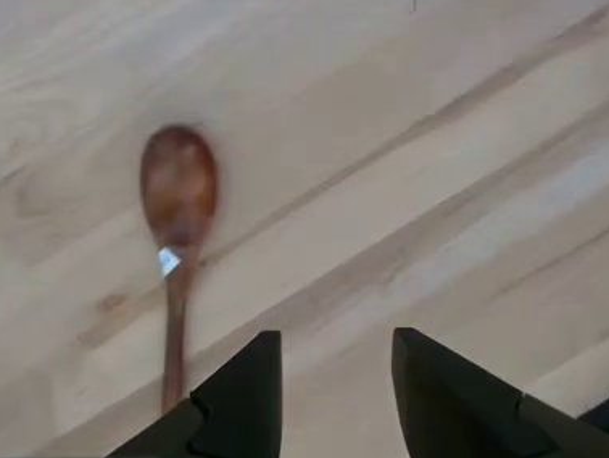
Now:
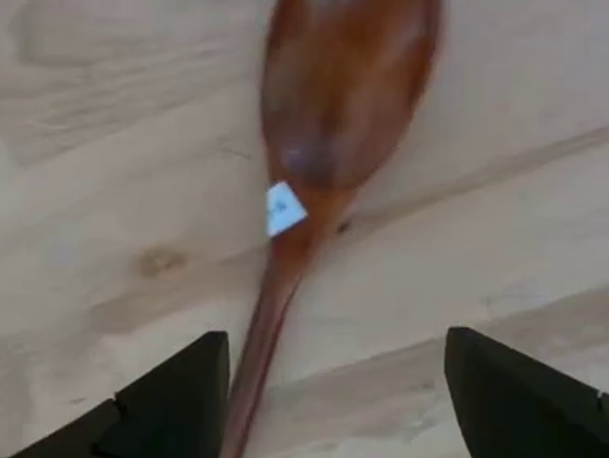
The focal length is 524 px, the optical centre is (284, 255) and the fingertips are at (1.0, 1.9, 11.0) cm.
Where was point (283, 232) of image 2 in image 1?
[171, 272]
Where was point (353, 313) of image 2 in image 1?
[220, 306]
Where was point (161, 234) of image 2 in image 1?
[109, 288]
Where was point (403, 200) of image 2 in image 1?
[225, 246]
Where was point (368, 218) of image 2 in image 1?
[211, 257]
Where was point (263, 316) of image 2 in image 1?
[173, 318]
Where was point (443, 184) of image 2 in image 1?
[242, 235]
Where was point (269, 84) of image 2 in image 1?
[147, 203]
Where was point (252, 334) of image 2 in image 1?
[169, 329]
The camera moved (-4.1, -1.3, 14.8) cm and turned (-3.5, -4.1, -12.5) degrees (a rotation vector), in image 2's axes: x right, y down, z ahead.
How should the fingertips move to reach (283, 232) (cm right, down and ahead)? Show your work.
Same point in image 1: (171, 272)
Lens distortion: small
Without the rotation = (171, 272) rotated by (3.5, 4.1, 12.5) degrees = (212, 220)
Shift in x = 212 - 283 = -71 px
Pixels from centre = 212 - 284 = -72 px
Depth = (focal length × move right - pixels from centre × move ahead) / shift = (524 × (-4.1) - (-72) × 14.8) / (-71) = (-2148.4 - (-1065.6)) / (-71) = -1082.8 / (-71) = 15.3 cm
Right of the camera = (x - centre x) × depth / focal length = (283 - 284) × 15.3 / 524 = 0.0 cm
Down from the camera = (y - centre y) × depth / focal length = (232 - 255) × 15.3 / 524 = -0.7 cm
Offset = (right, down, depth) - fingertips = (0.0, -0.7, 15.3) - (1.0, 1.9, 11.0) = (-1.0, -2.6, 4.3) cm
Is that point where the fingertips would close? no
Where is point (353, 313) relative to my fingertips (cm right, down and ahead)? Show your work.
Same point in image 1: (220, 306)
Lens distortion: small
Without the rotation = (220, 306) rotated by (3.5, 4.1, 12.5) degrees = (252, 263)
Shift in x = 252 - 353 = -101 px
Pixels from centre = 252 - 284 = -32 px
Depth = (focal length × move right - pixels from centre × move ahead) / shift = (524 × (-4.1) - (-32) × 14.8) / (-101) = (-2148.4 - (-473.6)) / (-101) = -1674.8 / (-101) = 16.6 cm
Right of the camera = (x - centre x) × depth / focal length = (353 - 284) × 16.6 / 524 = 2.2 cm
Down from the camera = (y - centre y) × depth / focal length = (313 - 255) × 16.6 / 524 = 1.8 cm
Offset = (right, down, depth) - fingertips = (2.2, 1.8, 16.6) - (1.0, 1.9, 11.0) = (1.2, -0.1, 5.6) cm
Is that point where the fingertips would close? no
